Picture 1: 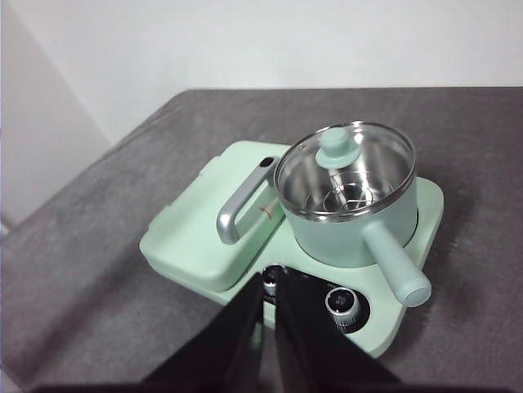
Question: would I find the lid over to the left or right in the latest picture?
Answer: Right

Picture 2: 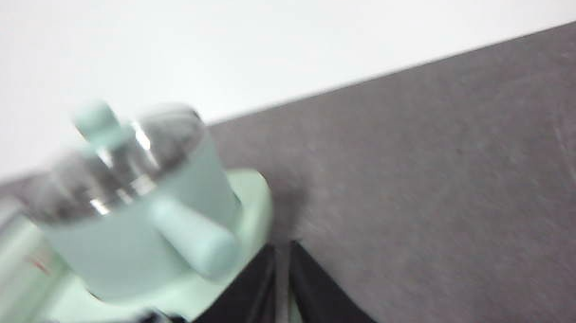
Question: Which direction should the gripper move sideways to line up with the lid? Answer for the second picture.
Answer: Left

